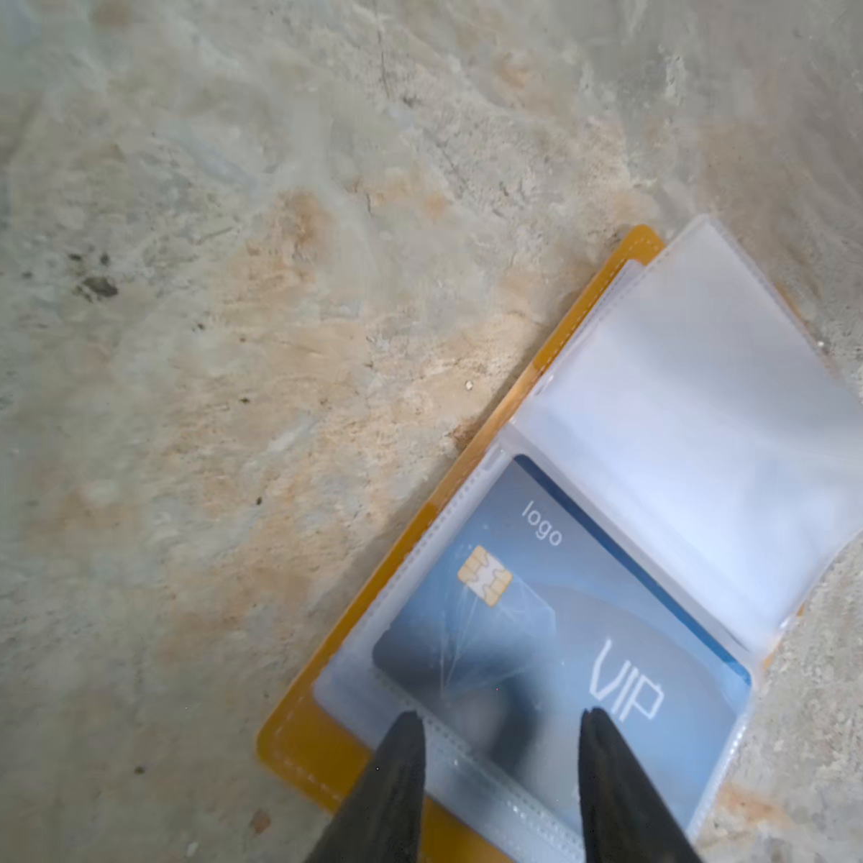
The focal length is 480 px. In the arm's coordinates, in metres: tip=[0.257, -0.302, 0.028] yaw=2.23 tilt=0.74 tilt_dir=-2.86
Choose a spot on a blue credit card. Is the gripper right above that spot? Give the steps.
Blue credit card: at (536, 631)
Where the gripper would land: (481, 723)
Error right in the image ≈ 0.013 m
Error up in the image ≈ 0.017 m
Image right, in the arm's axes = (cos(yaw), sin(yaw)) = (cos(2.23), sin(2.23)) = (-0.612, 0.790)
Image up, in the arm's axes = (-sin(yaw), cos(yaw)) = (-0.790, -0.612)
Move = error right × image right + error up × image up = 0.013 × (-0.612, 0.790) + 0.017 × (-0.790, -0.612) = (-0.021, 0.000) m
Target = tip + move = (0.257, -0.302) + (-0.021, 0.000) = (0.236, -0.302) m
Length of the move = √((-0.021)² + 0.000²) = 0.021 m
Lined up (within 0.02 m)? 0.021 ≥ 0.02, so no
